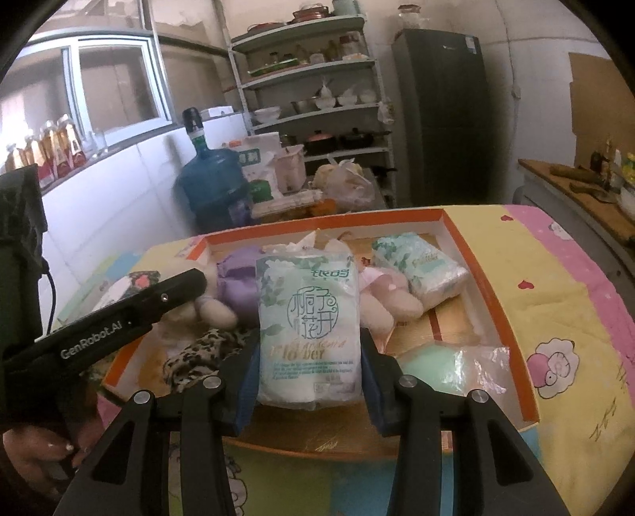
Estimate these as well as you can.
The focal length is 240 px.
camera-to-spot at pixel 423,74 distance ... 1.035 meters.
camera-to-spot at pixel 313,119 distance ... 1.702 meters.
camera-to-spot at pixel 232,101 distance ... 1.506 meters.
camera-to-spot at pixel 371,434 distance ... 0.110 meters.
